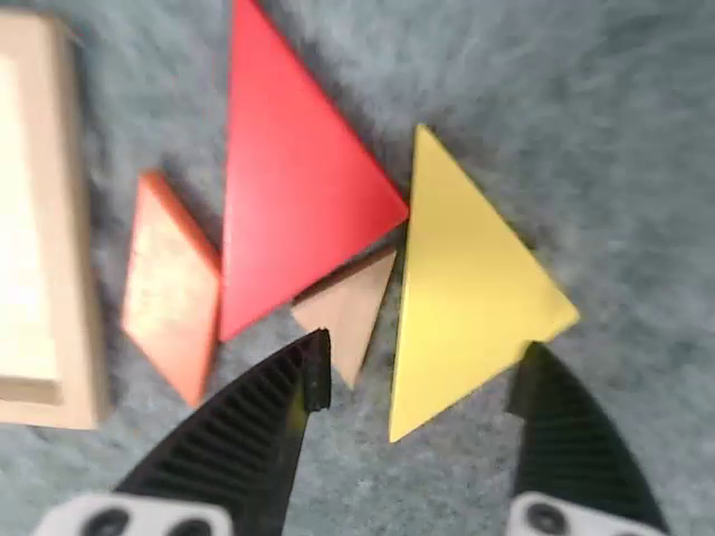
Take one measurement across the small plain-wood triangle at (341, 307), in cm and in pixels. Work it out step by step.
Physical size: about 2.2 cm
Edges: (306, 296), (377, 319)
Apparent size = sqrt((377 - 306)^2 + (319 - 296)^2) = 75 px
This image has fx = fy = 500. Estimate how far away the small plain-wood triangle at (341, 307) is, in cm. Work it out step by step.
Distance = focal length * physical size / apparent size = 500 * 2.2 / 75 = 14.7 cm
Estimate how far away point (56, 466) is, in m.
0.17
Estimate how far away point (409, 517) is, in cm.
17.9
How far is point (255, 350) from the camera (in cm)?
15.4
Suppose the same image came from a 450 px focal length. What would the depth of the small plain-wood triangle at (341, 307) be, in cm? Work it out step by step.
Distance = focal length * physical size / apparent size = 450 * 2.2 / 75 = 13.2 cm
